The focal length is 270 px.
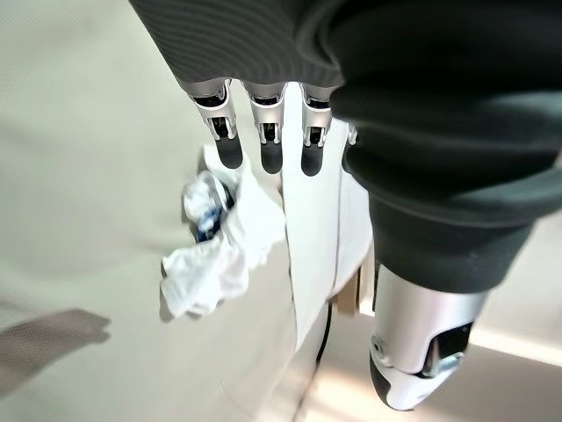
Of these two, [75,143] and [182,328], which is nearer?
[75,143]

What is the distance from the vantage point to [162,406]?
0.421 metres

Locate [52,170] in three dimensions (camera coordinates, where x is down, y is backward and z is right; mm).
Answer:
(-55, -265, -230)

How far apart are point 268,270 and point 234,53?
0.542 metres

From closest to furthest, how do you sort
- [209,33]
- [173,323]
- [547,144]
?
[547,144]
[209,33]
[173,323]

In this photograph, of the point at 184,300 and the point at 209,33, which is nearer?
the point at 209,33

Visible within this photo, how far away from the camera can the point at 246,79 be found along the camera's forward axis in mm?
87

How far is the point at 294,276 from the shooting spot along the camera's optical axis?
727mm

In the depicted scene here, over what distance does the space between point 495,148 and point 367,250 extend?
1.349 meters

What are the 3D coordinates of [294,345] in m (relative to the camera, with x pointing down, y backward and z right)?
(0.353, -0.822, 0.017)

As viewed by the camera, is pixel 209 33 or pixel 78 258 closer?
pixel 209 33

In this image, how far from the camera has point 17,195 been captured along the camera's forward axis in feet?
0.840

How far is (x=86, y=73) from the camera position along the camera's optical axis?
262 mm

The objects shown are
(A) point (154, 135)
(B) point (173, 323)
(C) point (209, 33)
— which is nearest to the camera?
(C) point (209, 33)

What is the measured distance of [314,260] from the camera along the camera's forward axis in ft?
2.742

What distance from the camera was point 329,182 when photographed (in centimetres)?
81.9

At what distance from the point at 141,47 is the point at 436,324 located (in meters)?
0.366

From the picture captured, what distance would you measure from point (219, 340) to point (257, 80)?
499 millimetres

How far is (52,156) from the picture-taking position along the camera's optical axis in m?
0.263

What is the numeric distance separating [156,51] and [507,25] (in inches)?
14.21

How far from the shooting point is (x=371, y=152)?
0.209 feet

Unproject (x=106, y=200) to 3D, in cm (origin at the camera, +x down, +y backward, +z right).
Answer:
(-2.9, -30.2, -20.0)
